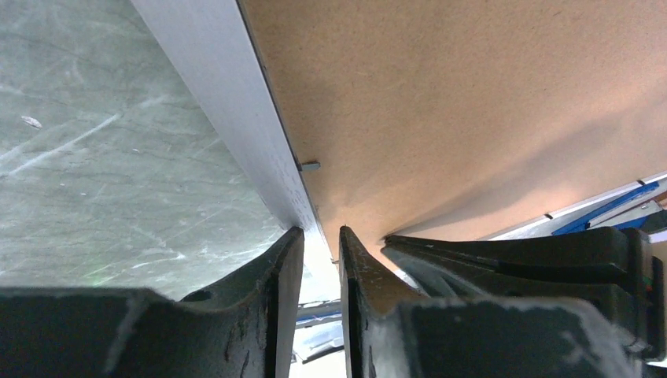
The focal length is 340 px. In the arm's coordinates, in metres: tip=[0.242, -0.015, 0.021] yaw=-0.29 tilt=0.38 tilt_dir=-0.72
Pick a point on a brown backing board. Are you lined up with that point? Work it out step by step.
Brown backing board: pixel (473, 109)
Going straight down, the gripper lands at: (311, 209)
Offset right in the image ≈ 0.062 m
Offset up in the image ≈ 0.048 m
Image right, in the arm's axes = (cos(yaw), sin(yaw)) = (cos(-0.29), sin(-0.29)) = (0.958, -0.286)
Image up, in the arm's axes = (-sin(yaw), cos(yaw)) = (0.286, 0.958)
Move = offset right · image right + offset up · image up = 0.062 · (0.958, -0.286) + 0.048 · (0.286, 0.958) = (0.073, 0.028) m
New position = tip + move = (0.242, -0.015) + (0.073, 0.028) = (0.315, 0.013) m
Length of the move = √(0.073² + 0.028²) = 0.078 m
Lined up (within 0.02 m)? 0.078 ≥ 0.02, so no
